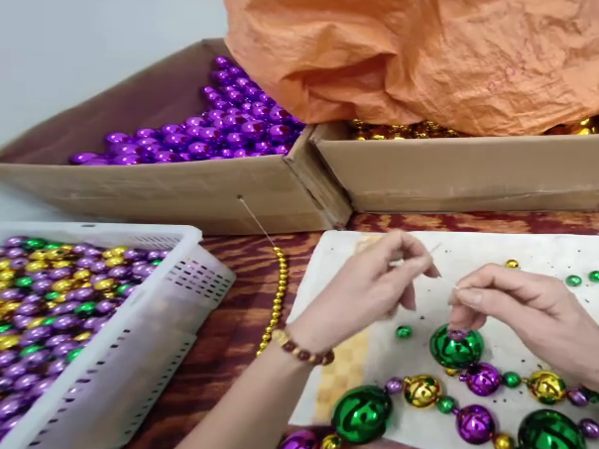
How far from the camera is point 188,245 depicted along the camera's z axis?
45.6 cm

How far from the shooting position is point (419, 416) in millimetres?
319

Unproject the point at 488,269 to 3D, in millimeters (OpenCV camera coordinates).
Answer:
(124, 45, 194)

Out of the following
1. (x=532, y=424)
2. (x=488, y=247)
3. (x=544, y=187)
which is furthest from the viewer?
(x=488, y=247)

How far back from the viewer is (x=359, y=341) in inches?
16.17

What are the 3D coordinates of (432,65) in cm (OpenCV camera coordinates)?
(12.5, -22.2, 29.2)

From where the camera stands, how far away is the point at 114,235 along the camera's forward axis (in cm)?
53.6

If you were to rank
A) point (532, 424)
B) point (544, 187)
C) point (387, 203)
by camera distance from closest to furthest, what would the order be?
point (532, 424) → point (544, 187) → point (387, 203)

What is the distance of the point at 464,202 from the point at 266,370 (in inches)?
14.30

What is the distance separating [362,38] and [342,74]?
9.5 centimetres

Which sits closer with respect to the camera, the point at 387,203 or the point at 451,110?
the point at 451,110

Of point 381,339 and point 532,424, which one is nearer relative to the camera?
point 532,424

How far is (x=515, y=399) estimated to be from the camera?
286mm

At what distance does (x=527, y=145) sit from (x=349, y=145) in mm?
205

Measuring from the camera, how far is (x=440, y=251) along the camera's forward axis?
43.4 cm

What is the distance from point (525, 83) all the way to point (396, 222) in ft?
1.078

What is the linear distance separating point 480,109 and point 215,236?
511 millimetres

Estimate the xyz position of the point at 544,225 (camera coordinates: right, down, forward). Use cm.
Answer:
(35.8, 0.7, 39.1)

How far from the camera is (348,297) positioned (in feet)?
0.792

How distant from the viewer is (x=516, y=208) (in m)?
0.411

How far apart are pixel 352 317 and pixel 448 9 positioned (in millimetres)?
374

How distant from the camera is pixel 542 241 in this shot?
372mm
